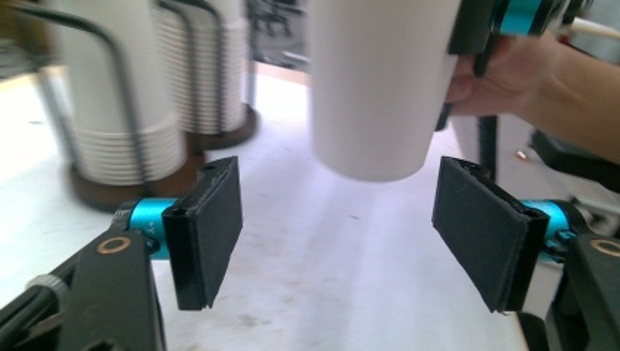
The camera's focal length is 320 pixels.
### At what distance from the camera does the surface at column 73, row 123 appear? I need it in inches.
About 8.5 in.

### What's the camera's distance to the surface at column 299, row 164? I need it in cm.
I'd say 31.7 cm.

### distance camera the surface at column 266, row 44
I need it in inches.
The depth is 114.7 in.

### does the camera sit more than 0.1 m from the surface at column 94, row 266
No.

